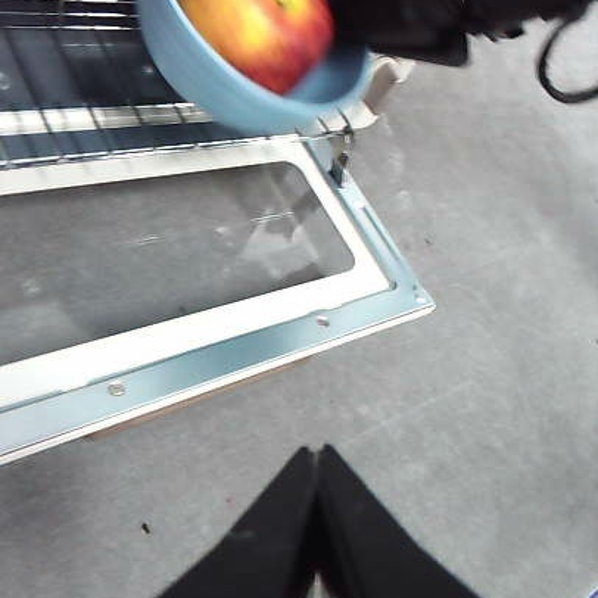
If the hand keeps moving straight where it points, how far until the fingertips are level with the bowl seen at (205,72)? Around 8.7 inches
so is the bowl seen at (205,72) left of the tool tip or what Yes
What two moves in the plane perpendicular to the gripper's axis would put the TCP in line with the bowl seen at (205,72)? Left by 2.1 inches, up by 2.4 inches
